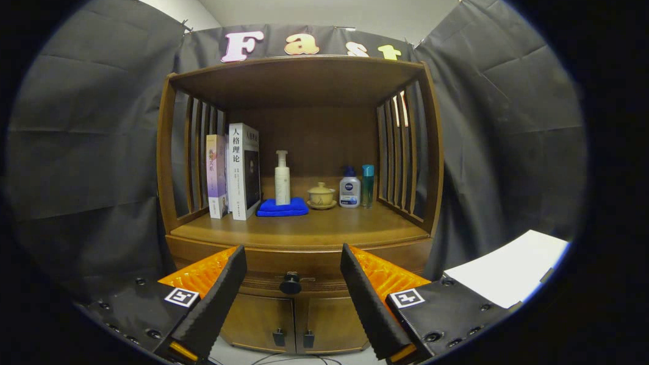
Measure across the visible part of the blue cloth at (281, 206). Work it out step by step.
Physical size ≈ 12.3 cm
Edge pixels: (259, 208), (306, 205)
Size in the image = √((306 − 259)² + (208 − 205)²) = 47 px
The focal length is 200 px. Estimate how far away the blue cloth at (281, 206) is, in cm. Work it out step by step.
Distance = focal length × physical size / size in the image = 200 × 12.3 / 47 = 52.3 cm
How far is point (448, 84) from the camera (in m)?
0.901
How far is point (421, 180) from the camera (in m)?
0.980
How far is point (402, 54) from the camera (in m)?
1.165
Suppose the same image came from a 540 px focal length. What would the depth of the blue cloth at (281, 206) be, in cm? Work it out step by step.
Distance = focal length × physical size / size in the image = 540 × 12.3 / 47 = 141.3 cm
